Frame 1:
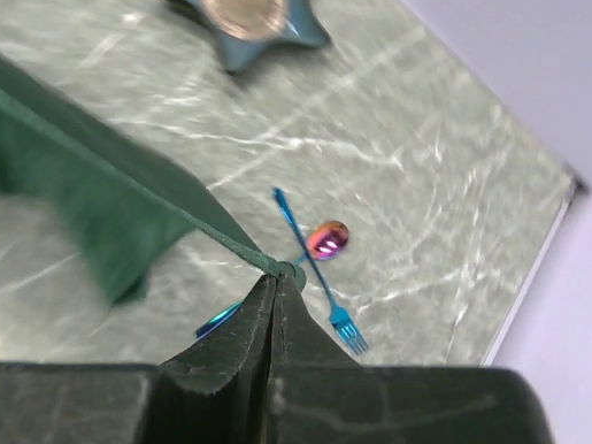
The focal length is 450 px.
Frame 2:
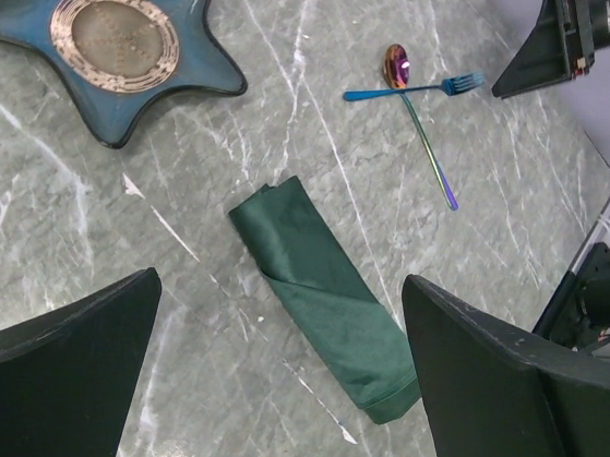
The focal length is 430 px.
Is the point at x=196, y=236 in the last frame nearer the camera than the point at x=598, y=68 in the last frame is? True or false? true
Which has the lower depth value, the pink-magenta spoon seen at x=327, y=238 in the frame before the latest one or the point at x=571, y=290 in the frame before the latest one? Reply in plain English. The pink-magenta spoon seen at x=327, y=238 in the frame before the latest one is in front.
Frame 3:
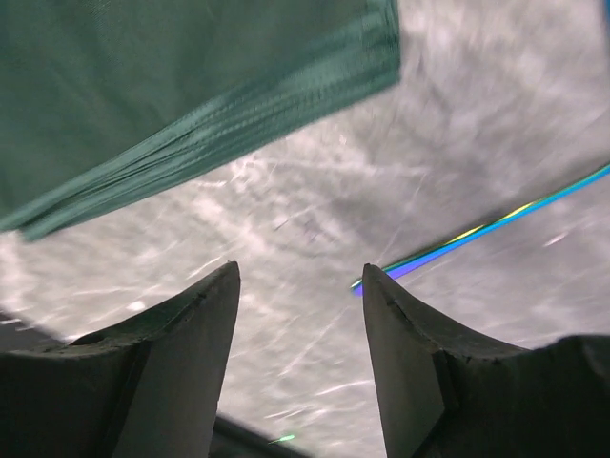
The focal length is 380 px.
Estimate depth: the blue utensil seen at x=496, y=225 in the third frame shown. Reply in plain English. Somewhere near 0.200 m.
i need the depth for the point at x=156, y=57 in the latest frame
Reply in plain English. That's 0.169 m.
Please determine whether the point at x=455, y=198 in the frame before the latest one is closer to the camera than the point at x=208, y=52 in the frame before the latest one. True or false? false
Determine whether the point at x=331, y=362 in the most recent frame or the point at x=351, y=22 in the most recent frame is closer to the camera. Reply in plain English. The closer one is the point at x=351, y=22 in the most recent frame.
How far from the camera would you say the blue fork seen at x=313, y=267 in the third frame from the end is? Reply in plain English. About 0.534 m from the camera.
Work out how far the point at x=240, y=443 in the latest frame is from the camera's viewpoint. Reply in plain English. It's about 0.331 m away.
